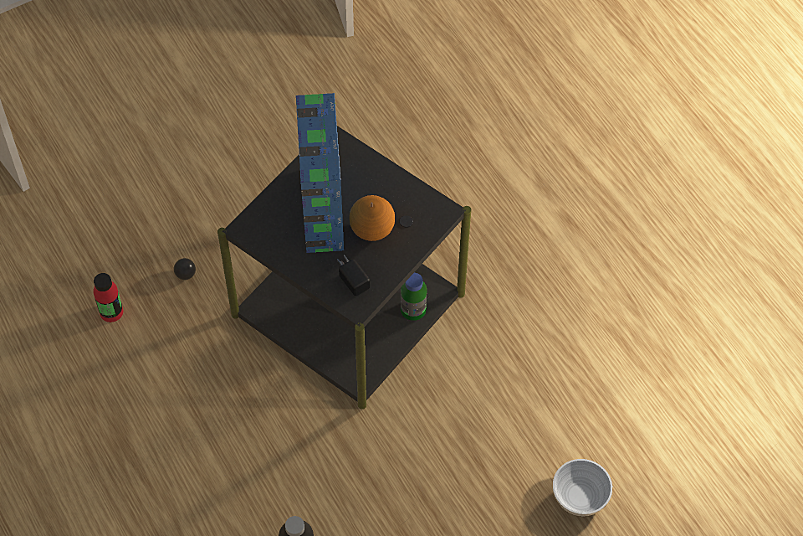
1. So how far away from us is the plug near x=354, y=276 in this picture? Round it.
2.6 m.
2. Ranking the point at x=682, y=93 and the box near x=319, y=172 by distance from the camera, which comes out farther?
The point at x=682, y=93.
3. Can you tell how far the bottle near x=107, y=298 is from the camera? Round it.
2.9 m.
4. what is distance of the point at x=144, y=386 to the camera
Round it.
2.9 m.
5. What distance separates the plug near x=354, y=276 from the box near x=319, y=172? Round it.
0.2 m.
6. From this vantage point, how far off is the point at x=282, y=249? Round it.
2.7 m.
